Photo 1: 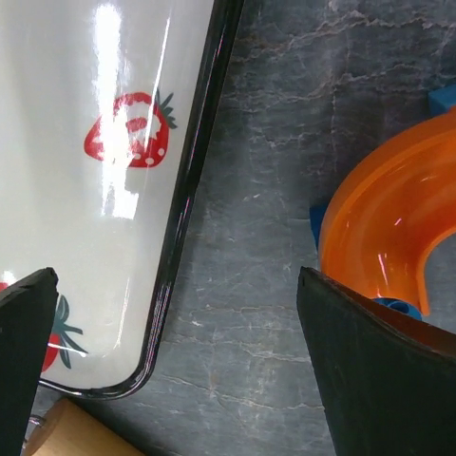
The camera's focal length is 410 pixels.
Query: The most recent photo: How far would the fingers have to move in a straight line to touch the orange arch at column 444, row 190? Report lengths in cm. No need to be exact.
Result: around 9 cm
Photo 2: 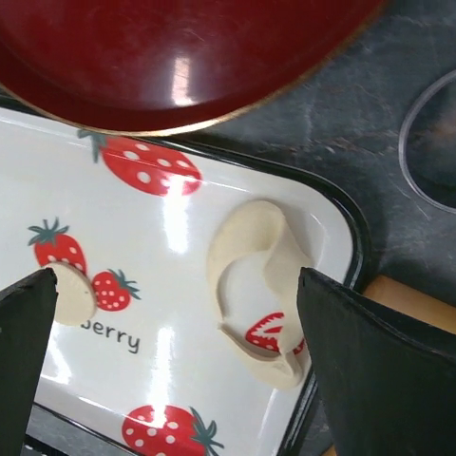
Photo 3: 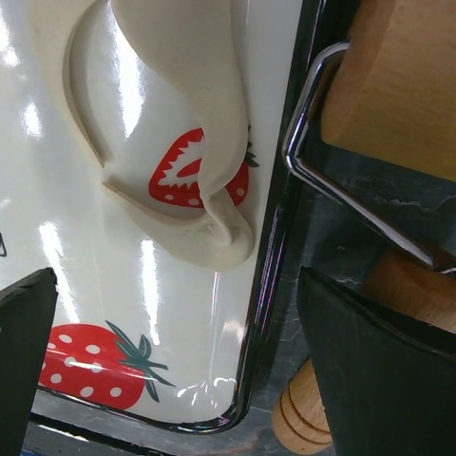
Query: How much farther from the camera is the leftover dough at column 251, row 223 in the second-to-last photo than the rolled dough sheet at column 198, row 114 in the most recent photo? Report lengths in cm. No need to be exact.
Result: 11 cm
